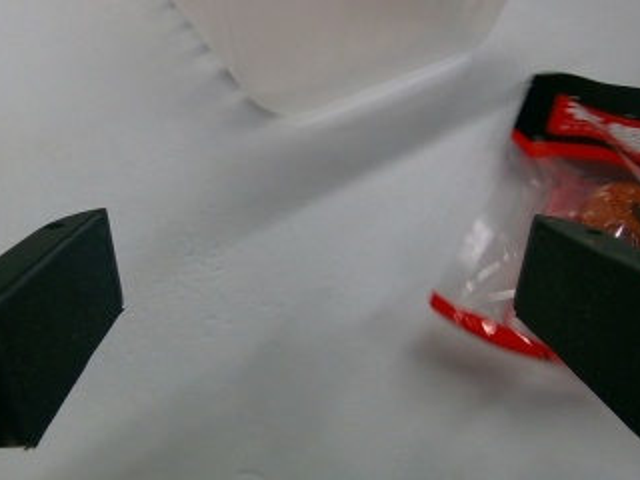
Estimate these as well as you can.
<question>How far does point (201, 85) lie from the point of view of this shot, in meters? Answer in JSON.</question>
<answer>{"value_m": 0.208}</answer>
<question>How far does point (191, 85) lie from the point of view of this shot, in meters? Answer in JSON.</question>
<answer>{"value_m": 0.207}</answer>
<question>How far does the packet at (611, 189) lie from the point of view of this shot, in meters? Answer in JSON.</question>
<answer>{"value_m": 0.154}</answer>
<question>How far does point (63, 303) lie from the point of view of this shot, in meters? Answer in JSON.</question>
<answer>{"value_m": 0.072}</answer>
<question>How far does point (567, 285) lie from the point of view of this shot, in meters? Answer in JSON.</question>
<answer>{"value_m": 0.088}</answer>
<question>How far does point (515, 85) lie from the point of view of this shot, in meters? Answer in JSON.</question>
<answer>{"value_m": 0.213}</answer>
